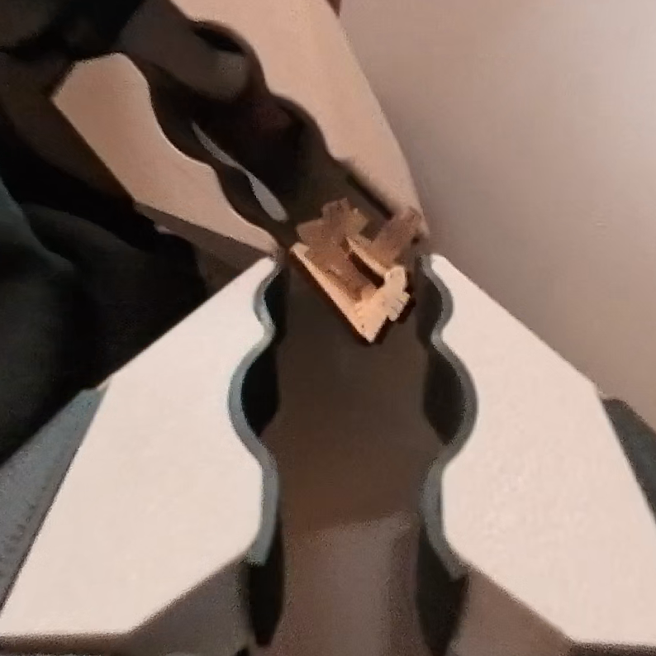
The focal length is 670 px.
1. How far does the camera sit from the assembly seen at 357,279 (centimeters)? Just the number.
14.8
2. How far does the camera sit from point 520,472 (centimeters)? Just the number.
8.0
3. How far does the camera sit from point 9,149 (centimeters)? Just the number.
29.3
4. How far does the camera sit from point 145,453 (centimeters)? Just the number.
8.4
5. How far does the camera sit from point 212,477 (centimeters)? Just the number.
8.1
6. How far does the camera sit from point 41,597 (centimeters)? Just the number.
6.8
